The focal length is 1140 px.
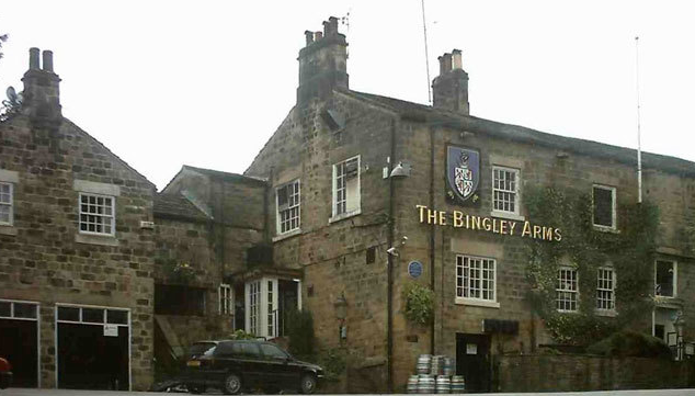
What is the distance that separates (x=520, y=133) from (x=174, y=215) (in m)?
11.2

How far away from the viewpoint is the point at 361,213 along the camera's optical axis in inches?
1354

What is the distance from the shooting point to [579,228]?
120 ft

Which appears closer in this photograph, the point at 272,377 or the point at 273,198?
the point at 272,377

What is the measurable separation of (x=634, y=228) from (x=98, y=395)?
65.2ft

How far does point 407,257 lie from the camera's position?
3280 centimetres

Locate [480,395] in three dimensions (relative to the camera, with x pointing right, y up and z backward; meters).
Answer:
(2.84, -4.21, -24.36)

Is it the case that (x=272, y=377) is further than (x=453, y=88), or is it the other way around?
(x=453, y=88)

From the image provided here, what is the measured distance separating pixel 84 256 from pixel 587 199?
1585 cm

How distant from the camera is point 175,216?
36.3 metres

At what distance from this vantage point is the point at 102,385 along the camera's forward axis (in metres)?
32.3

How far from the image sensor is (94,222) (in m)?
33.5

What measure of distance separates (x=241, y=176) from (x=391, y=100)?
6.16 m

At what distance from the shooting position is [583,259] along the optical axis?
3638 cm

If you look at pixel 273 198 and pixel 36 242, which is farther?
pixel 273 198

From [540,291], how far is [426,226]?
4.48 m

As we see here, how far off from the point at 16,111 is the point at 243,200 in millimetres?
7904

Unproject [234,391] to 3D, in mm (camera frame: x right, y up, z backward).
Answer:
(-2805, -4770, -28307)

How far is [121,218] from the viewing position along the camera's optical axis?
3376cm

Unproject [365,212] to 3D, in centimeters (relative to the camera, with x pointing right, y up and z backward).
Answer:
(54, -43, -3425)

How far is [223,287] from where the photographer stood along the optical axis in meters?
37.4
